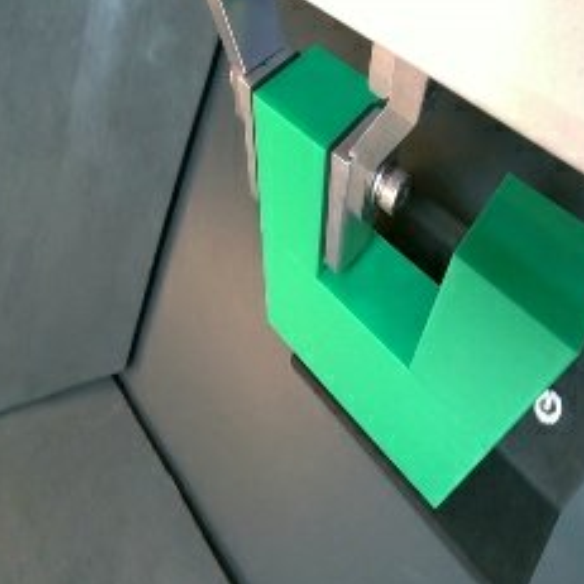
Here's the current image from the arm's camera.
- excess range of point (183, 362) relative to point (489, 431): 0.191 m.
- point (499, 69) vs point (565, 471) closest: Point (499, 69).
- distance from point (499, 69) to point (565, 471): 0.151 m.
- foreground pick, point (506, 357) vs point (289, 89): Point (506, 357).
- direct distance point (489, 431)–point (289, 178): 0.082 m.
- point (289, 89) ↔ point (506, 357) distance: 0.083 m.
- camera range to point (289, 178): 0.127 m.
